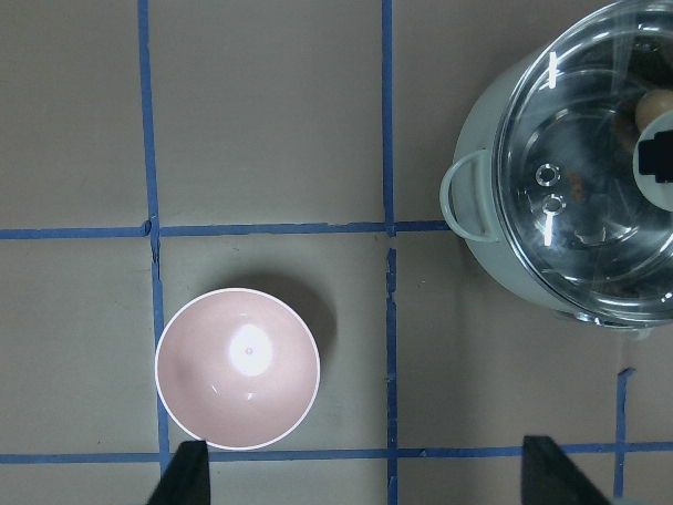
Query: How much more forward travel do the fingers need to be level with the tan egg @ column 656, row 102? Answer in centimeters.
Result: Approx. 30.3 cm
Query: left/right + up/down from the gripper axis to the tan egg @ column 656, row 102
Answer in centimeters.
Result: Right 27.4 cm, up 16.7 cm
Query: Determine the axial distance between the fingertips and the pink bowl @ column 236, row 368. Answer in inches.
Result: Approx. 14.1 in
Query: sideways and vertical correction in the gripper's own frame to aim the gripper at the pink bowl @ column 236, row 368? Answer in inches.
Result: Left 4.0 in, down 3.4 in
